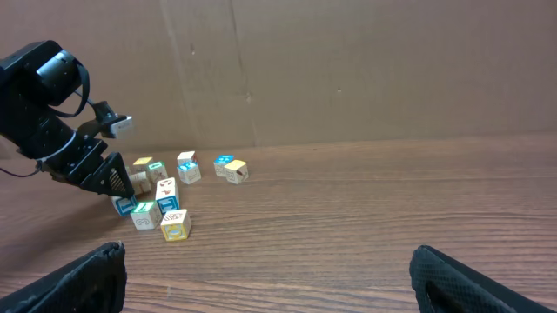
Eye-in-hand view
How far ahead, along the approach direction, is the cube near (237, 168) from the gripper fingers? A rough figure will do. 15 in
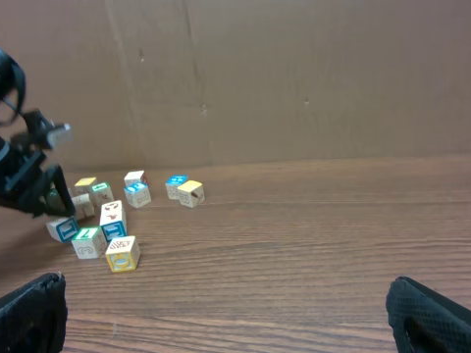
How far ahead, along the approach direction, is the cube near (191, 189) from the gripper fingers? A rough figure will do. 15 in
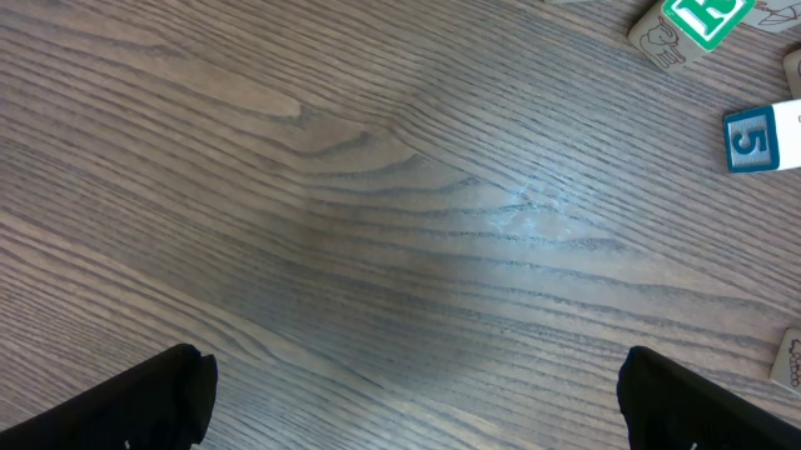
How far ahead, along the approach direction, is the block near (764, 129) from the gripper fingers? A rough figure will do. 4 in
